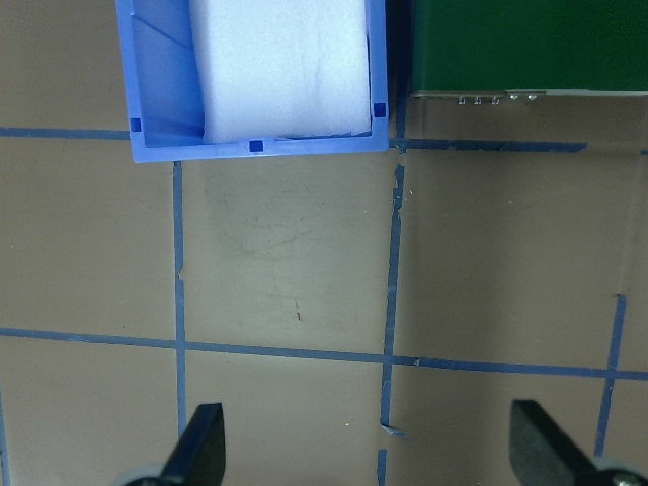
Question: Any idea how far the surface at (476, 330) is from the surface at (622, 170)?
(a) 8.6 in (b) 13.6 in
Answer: (a) 8.6 in

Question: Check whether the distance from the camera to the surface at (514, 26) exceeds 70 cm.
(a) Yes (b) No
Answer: (b) No

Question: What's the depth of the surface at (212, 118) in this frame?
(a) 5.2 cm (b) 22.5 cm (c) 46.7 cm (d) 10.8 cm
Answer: (c) 46.7 cm

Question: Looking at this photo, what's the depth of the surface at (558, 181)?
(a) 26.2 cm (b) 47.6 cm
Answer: (b) 47.6 cm

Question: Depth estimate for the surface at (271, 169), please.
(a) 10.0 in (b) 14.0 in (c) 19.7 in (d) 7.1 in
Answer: (c) 19.7 in

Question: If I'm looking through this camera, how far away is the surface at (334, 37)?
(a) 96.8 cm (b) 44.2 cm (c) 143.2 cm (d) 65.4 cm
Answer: (b) 44.2 cm

